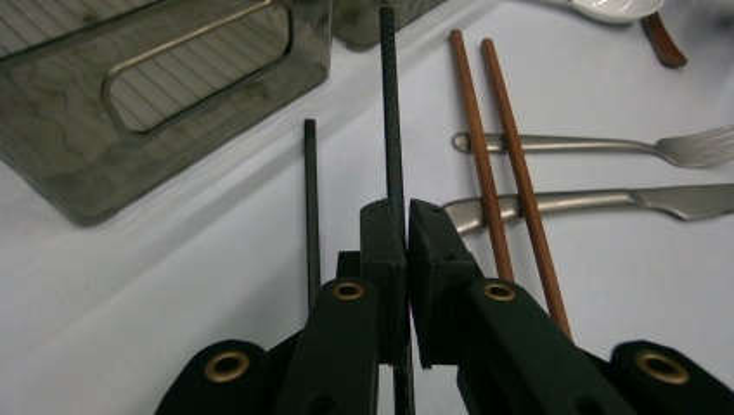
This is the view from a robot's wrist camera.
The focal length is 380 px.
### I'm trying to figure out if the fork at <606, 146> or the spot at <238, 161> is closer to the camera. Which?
The spot at <238, 161>.

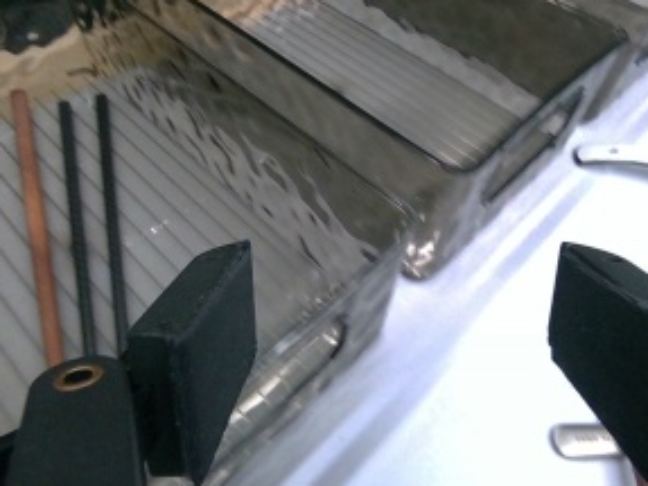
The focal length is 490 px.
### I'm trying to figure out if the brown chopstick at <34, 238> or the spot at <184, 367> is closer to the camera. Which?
The spot at <184, 367>.

